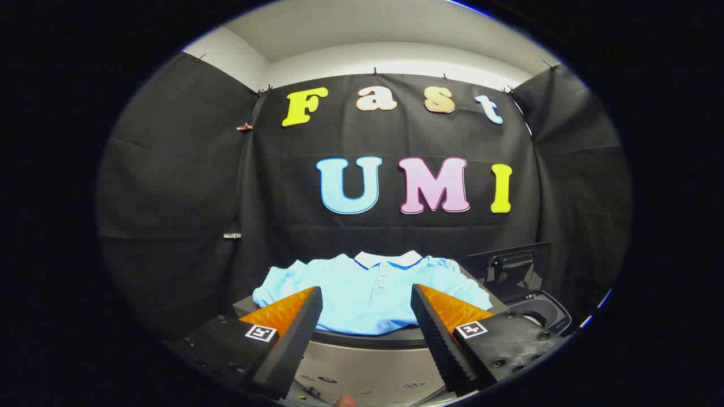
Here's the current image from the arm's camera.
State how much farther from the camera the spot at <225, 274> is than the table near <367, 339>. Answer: 562 mm
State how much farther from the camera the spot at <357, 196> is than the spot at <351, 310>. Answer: 713 mm
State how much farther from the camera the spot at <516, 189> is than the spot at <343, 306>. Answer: 634 mm
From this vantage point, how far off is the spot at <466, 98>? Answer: 829 mm
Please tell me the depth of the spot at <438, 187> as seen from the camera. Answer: 867 mm
